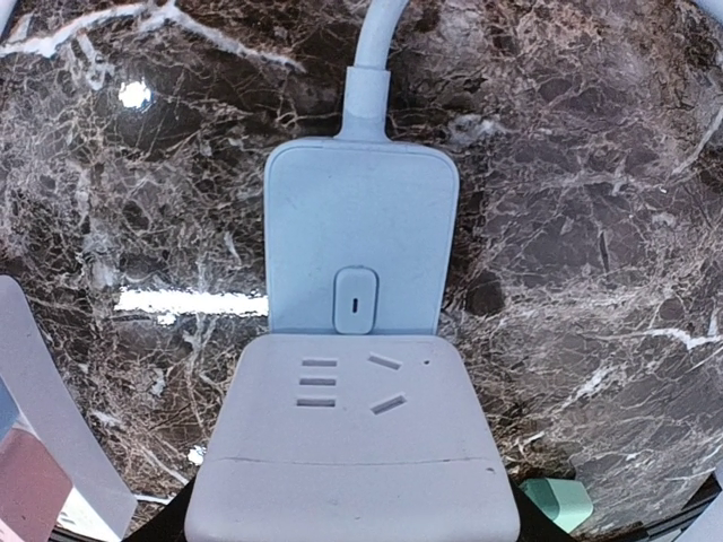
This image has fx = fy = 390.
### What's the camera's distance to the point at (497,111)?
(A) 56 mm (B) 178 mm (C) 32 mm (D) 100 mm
(D)

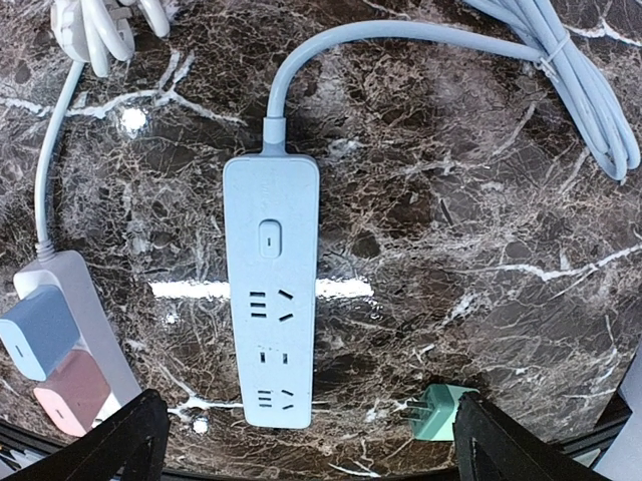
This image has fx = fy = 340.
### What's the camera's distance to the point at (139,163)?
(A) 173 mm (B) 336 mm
(A)

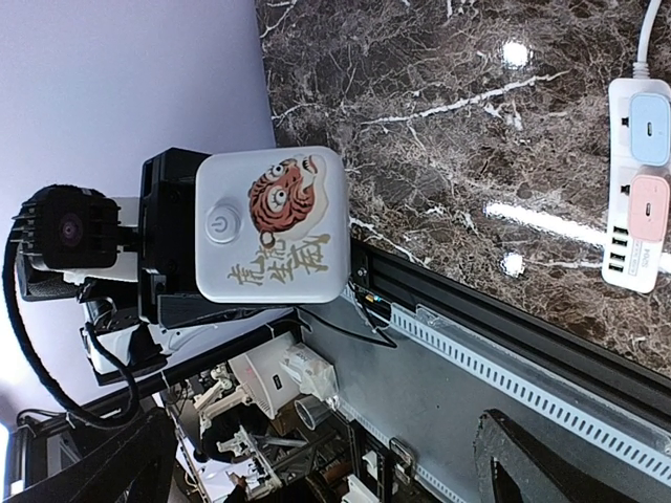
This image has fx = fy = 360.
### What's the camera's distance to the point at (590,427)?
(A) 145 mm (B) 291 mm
(B)

